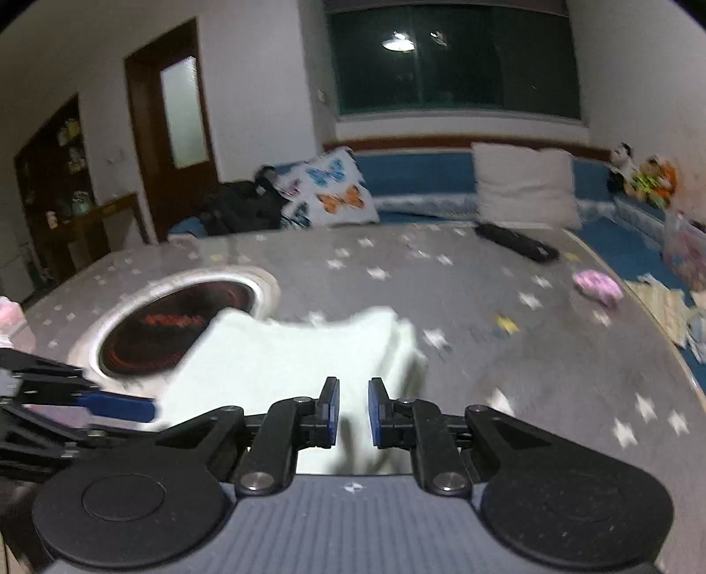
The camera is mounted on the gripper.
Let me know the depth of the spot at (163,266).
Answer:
Its depth is about 0.58 metres.
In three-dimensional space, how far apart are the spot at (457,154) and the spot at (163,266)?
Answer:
The distance is about 1.65 metres.
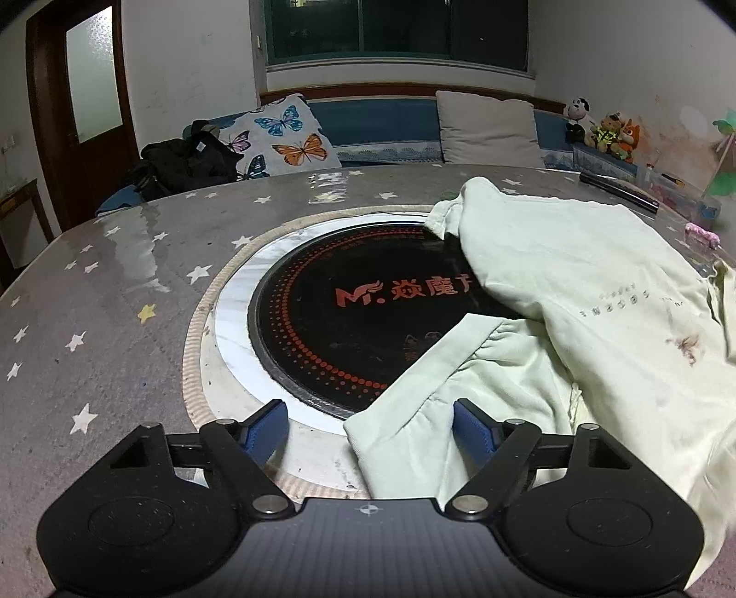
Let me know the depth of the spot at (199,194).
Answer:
Its depth is about 0.48 metres.
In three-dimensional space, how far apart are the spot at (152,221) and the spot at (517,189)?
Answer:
The distance is about 0.55 metres.
